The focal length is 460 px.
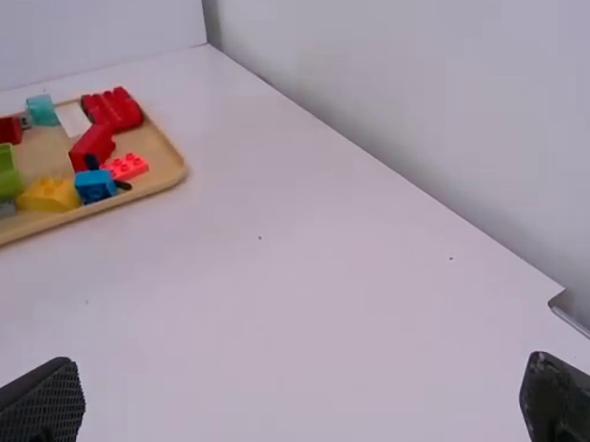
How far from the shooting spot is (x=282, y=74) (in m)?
0.70

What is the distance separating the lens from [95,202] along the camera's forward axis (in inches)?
17.79

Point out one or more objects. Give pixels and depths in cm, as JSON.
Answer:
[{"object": "blue block", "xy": [94, 185], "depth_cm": 45.1}]

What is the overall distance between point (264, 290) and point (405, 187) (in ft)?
0.67

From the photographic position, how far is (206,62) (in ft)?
2.53

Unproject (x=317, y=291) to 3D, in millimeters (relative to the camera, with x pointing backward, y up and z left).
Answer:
(-381, -58, -18)

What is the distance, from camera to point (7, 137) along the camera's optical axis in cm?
56.2

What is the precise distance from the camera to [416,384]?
31.6 cm

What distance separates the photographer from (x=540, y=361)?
0.09 metres

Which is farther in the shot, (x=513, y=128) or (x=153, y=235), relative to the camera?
(x=153, y=235)

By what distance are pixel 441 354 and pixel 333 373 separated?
0.08m

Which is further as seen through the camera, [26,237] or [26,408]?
[26,237]

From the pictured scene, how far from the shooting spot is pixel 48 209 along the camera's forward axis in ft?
1.50

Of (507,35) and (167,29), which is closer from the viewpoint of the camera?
(507,35)

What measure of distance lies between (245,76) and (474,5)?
41.2 cm

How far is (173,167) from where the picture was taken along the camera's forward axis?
1.695 ft

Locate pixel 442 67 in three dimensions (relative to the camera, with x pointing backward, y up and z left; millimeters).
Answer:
(-440, 149, -143)

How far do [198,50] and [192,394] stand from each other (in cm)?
66.4
